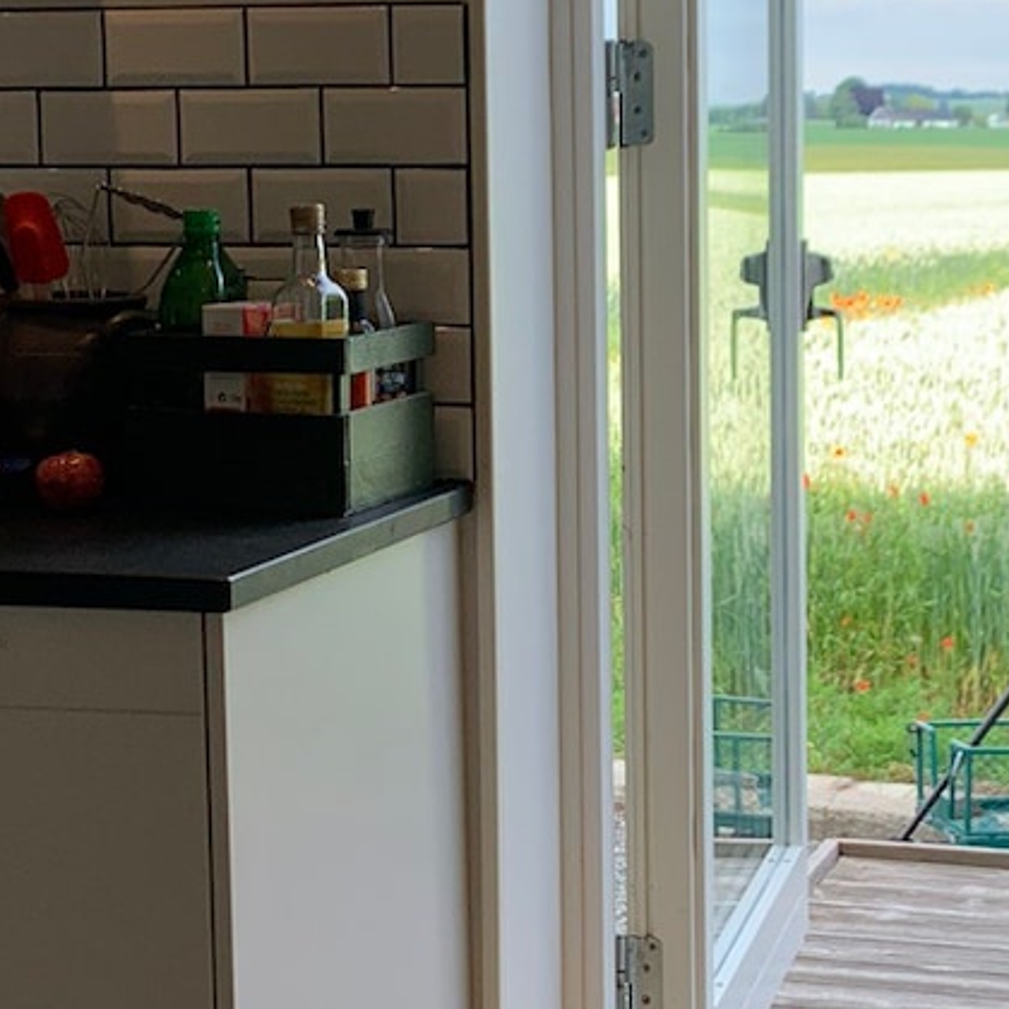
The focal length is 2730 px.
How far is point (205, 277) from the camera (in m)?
2.650
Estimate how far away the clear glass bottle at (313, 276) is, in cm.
258.2
